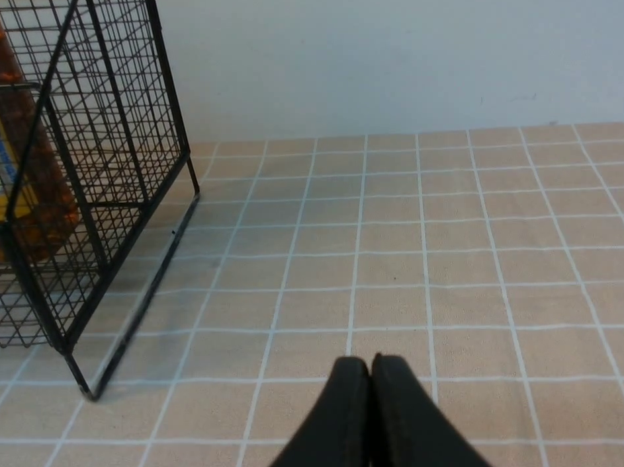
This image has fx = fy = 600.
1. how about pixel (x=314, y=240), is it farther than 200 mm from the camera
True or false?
True.
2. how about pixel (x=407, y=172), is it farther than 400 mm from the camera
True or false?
True.
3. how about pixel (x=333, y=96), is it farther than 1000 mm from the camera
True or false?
False.
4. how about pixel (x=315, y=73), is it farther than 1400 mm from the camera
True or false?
False.
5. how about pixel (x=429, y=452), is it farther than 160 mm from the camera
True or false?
False.
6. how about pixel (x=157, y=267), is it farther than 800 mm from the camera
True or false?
False.
